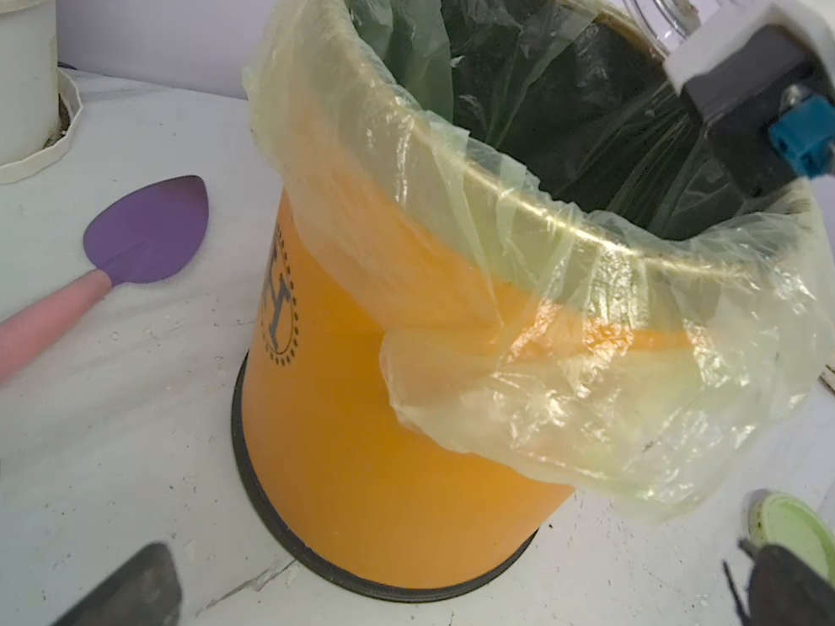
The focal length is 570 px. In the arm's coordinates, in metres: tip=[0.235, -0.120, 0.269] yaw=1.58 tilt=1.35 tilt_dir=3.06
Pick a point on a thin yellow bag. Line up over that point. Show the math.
Thin yellow bag: pixel (595, 371)
Spot straight below the gripper: below the picture
Error right in the picture ≈ 0.040 m
Error up in the picture ≈ 0.059 m
Picture right, in the arm's axes = (cos(yaw), sin(yaw)) = (cos(1.58), sin(1.58)) = (-0.009, 1.000)
Picture up, in the arm's axes = (-sin(yaw), cos(yaw)) = (-1.000, -0.009)
Move = error right · picture right + error up · picture up = 0.040 · (-0.009, 1.000) + 0.059 · (-1.000, -0.009) = (-0.059, 0.039) m
New position = tip + move = (0.235, -0.120) + (-0.059, 0.039) = (0.176, -0.081) m
Length of the move = √((-0.059)² + 0.039²) = 0.071 m
Lined up to begin with (within 0.02 m)? 0.071 ≥ 0.02, so no
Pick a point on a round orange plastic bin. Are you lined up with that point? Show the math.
Round orange plastic bin: pixel (377, 442)
Spot straight below the gripper: below the picture
Error right in the picture ≈ 0.005 m
Error up in the picture ≈ 0.098 m
Picture right, in the arm's axes = (cos(yaw), sin(yaw)) = (cos(1.58), sin(1.58)) = (-0.009, 1.000)
Picture up, in the arm's axes = (-sin(yaw), cos(yaw)) = (-1.000, -0.009)
Move = error right · picture right + error up · picture up = 0.005 · (-0.009, 1.000) + 0.098 · (-1.000, -0.009) = (-0.098, 0.004) m
New position = tip + move = (0.235, -0.120) + (-0.098, 0.004) = (0.137, -0.116) m
Length of the move = √((-0.098)² + 0.004²) = 0.098 m
Lined up (within 0.02 m)? 0.098 ≥ 0.02, so no
